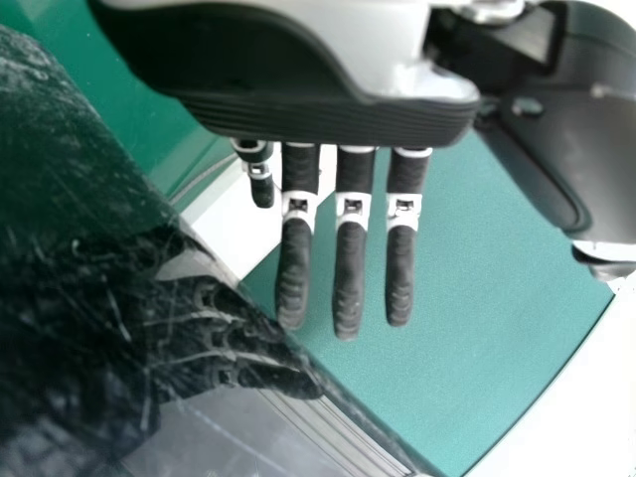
How distant is the spot at pixel (70, 173) from the spot at pixel (480, 231) in mm? Digits only.
Answer: 429
Is it the case that the spot at pixel (480, 231) is closer to the camera than the spot at pixel (160, 282)? (Y/N)
Answer: N
Is the spot at pixel (70, 173) more than 30 mm from where the picture was taken? (Y/N)
Answer: Y
Does the camera see the spot at pixel (229, 380) at a greater distance than the spot at pixel (393, 337)? (Y/N)
Answer: N
